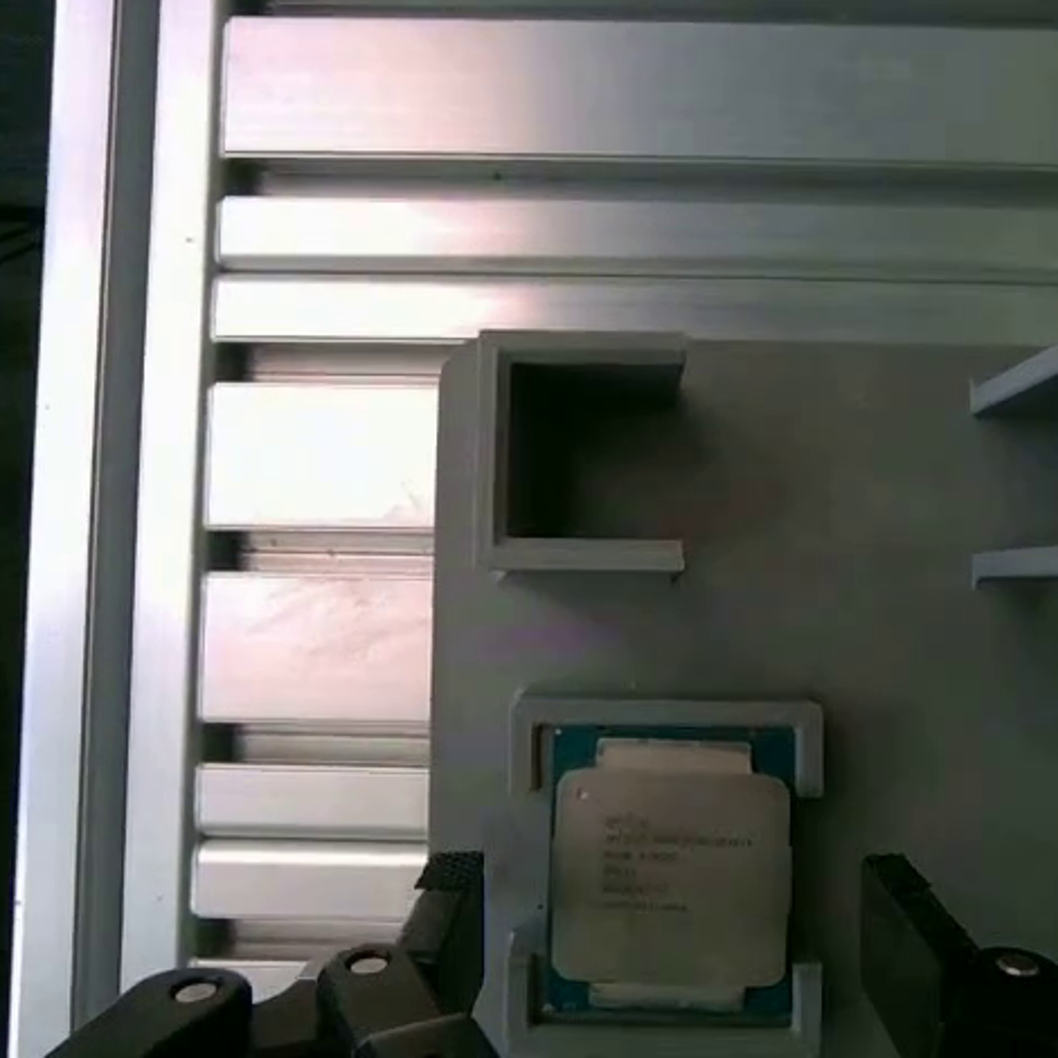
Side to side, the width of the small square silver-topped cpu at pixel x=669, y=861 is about 4.3 centimetres.
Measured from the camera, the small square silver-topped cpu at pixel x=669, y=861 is 16.0 centimetres away.
